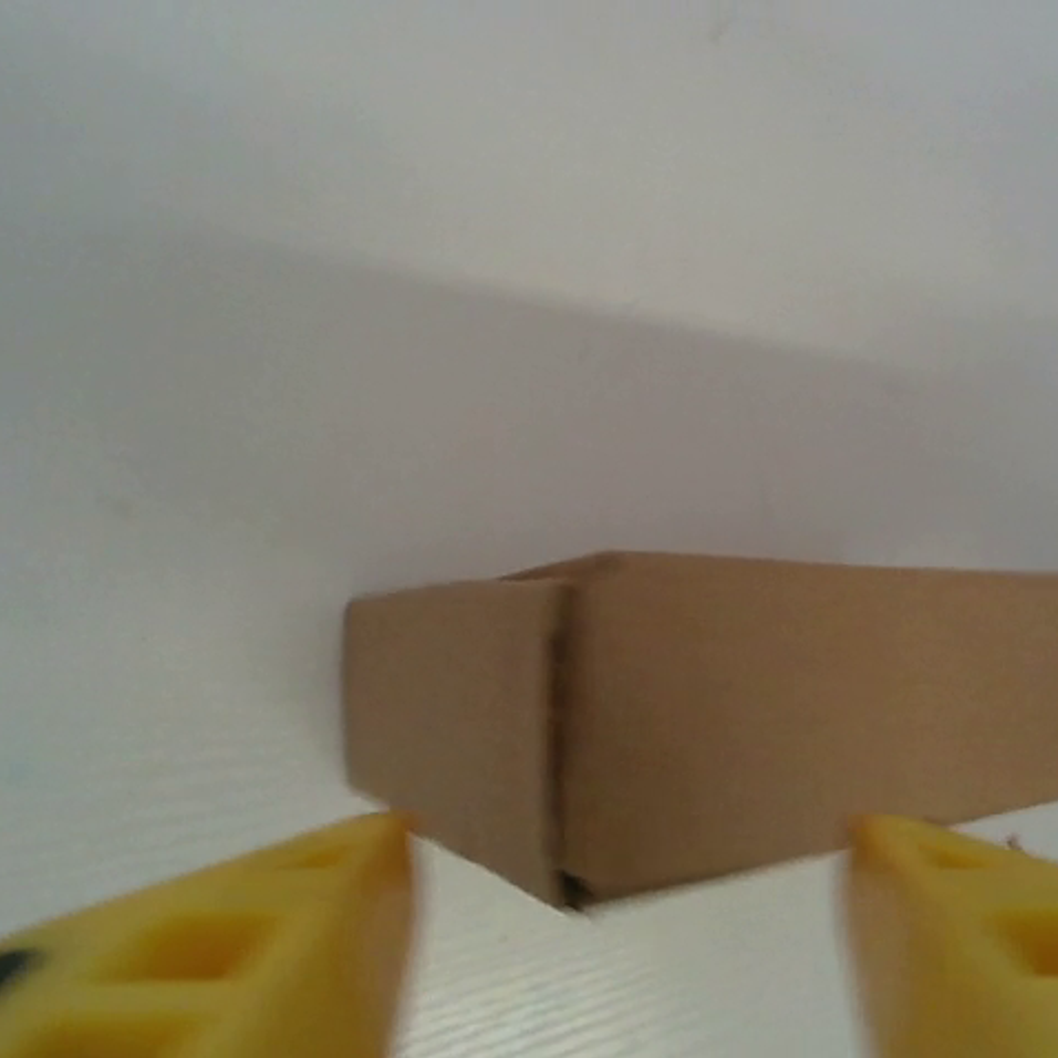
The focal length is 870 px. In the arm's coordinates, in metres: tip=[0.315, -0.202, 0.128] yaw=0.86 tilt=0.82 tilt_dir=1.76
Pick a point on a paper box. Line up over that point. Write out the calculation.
Paper box: at (813, 698)
Spot straight below the gripper: (541, 819)
Error right in the image ≈ 0.043 m
Error up in the image ≈ 0.015 m
Image right, in the arm's axes = (cos(yaw), sin(yaw)) = (cos(0.86), sin(0.86)) = (0.652, 0.758)
Image up, in the arm's axes = (-sin(yaw), cos(yaw)) = (-0.758, 0.652)
Move = error right × image right + error up × image up = 0.043 × (0.652, 0.758) + 0.015 × (-0.758, 0.652) = (0.017, 0.042) m
Target = tip + move = (0.315, -0.202) + (0.017, 0.042) = (0.332, -0.160) m
Length of the move = √(0.017² + 0.042²) = 0.045 m
Lined up already (within 0.02 m)? 0.045 ≥ 0.02, so no
